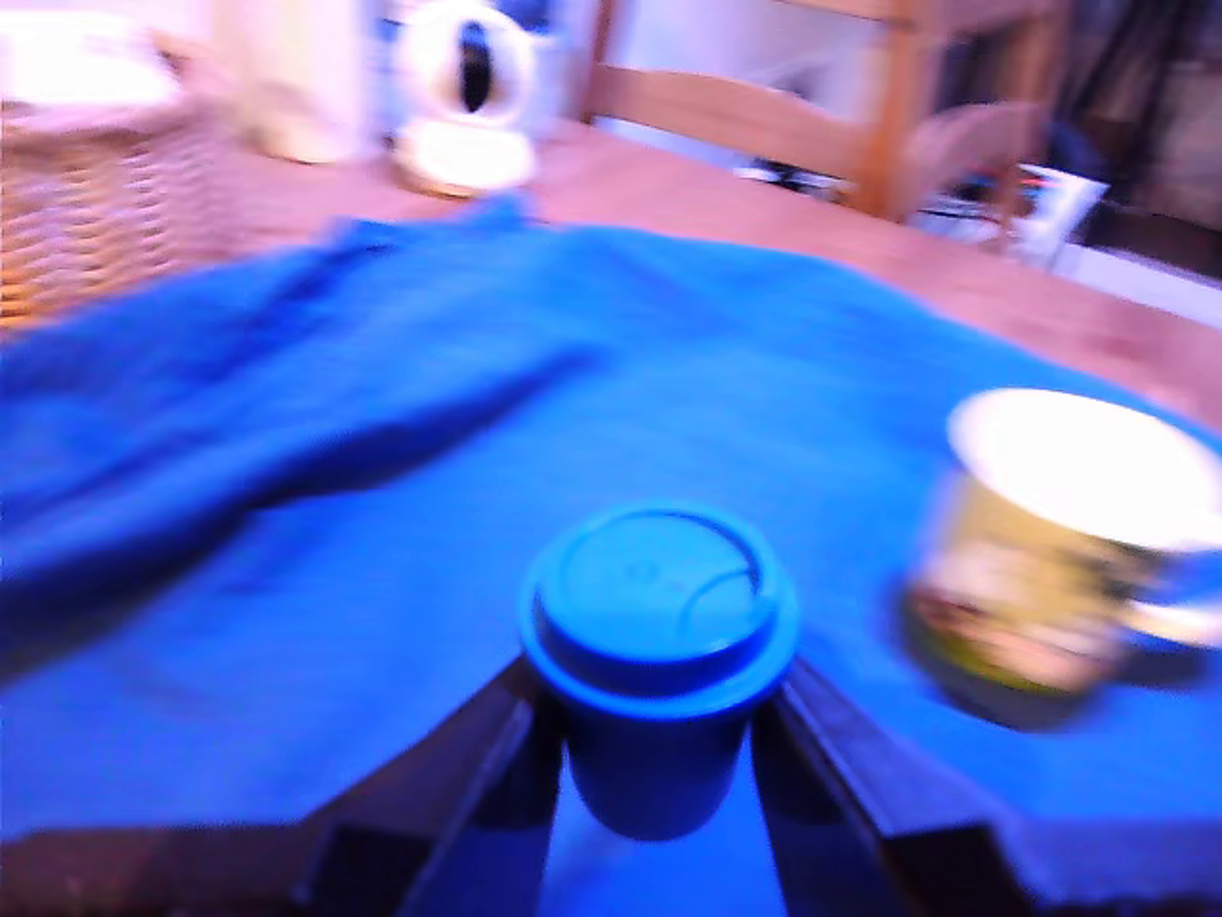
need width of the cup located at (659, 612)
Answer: 3.0 centimetres
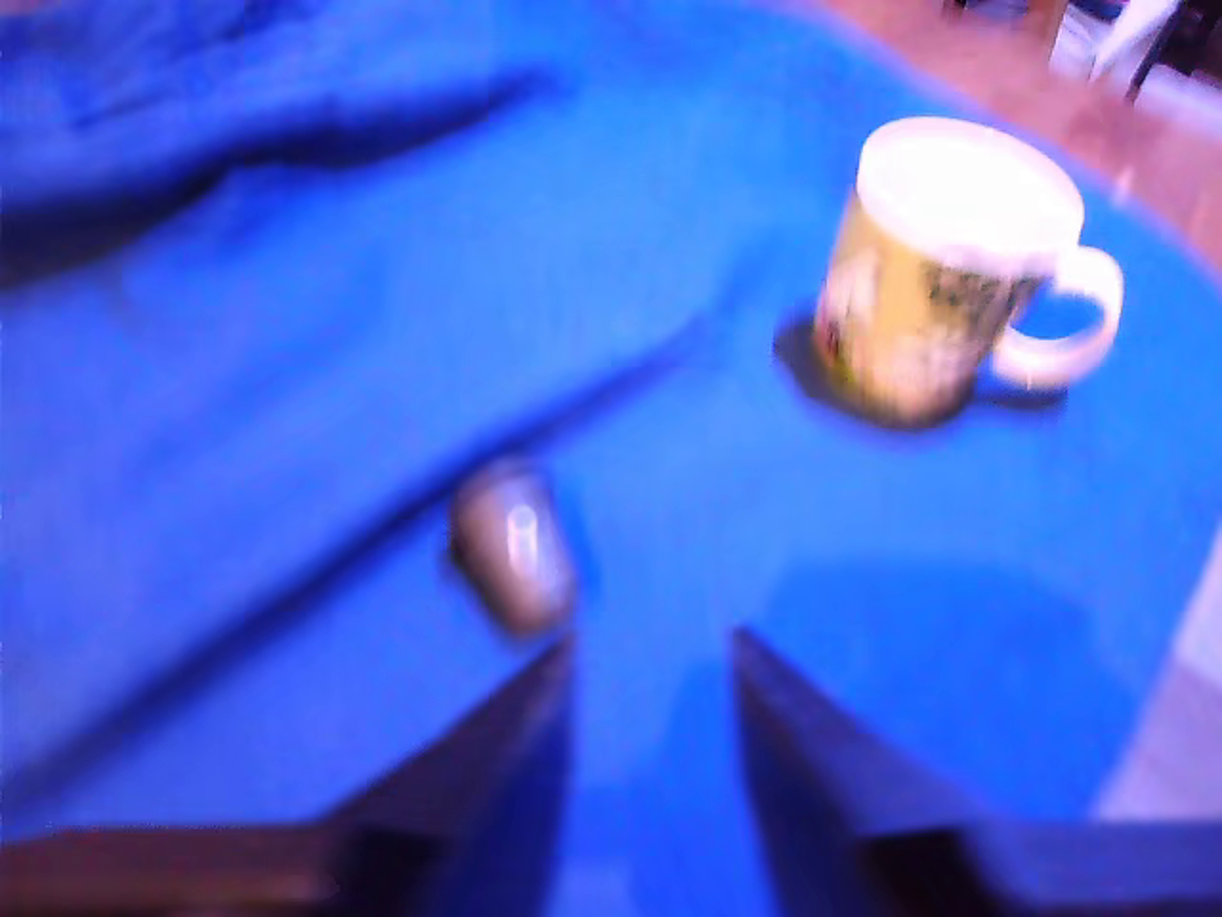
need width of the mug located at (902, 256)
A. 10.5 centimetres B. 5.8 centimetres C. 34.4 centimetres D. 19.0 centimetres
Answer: A. 10.5 centimetres
